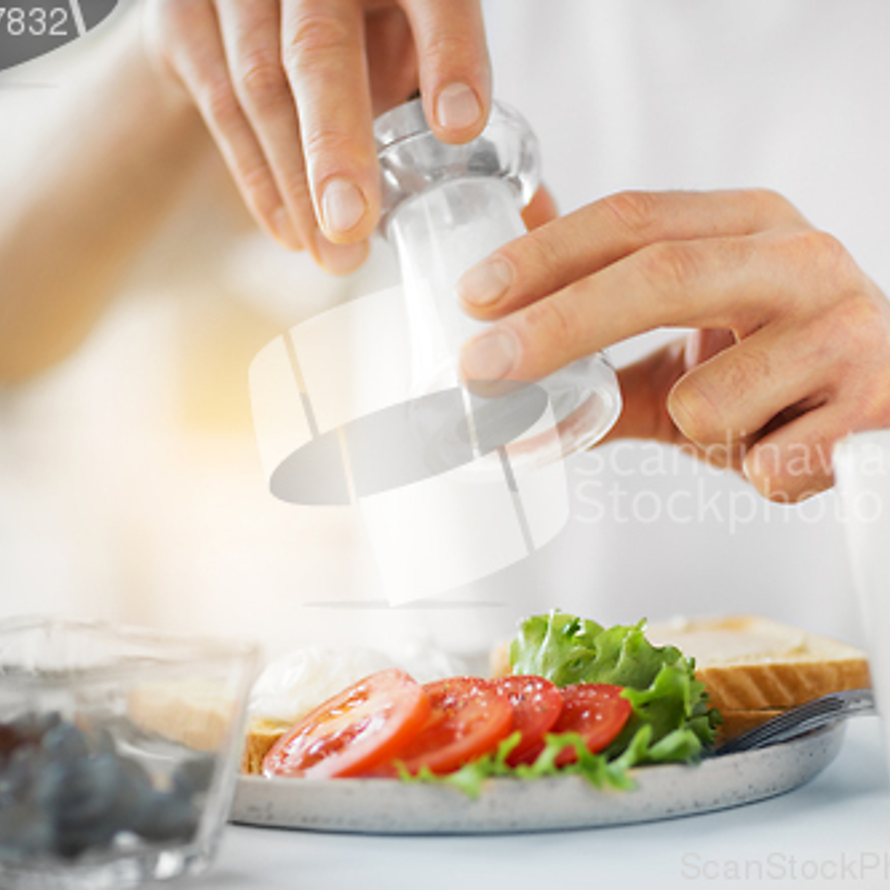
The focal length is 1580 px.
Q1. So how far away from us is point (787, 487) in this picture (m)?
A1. The depth is 0.659 m.

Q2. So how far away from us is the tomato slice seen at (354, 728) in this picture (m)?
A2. The depth is 0.486 m.

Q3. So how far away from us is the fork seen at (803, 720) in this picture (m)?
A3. The depth is 0.504 m.

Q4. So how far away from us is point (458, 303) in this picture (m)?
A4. The depth is 0.559 m.

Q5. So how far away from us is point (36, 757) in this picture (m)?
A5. The depth is 0.392 m.

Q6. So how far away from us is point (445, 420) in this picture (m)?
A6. The depth is 0.566 m.

